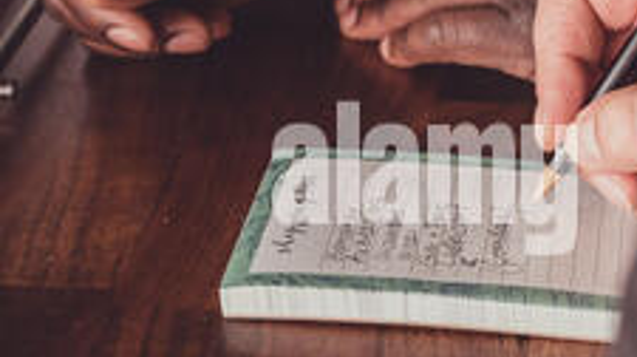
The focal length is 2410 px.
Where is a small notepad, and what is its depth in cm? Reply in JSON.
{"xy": [428, 247], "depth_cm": 78.2}
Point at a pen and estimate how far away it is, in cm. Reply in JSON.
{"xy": [629, 55], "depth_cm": 82.5}
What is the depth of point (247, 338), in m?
0.769
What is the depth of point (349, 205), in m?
0.806
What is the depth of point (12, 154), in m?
0.870
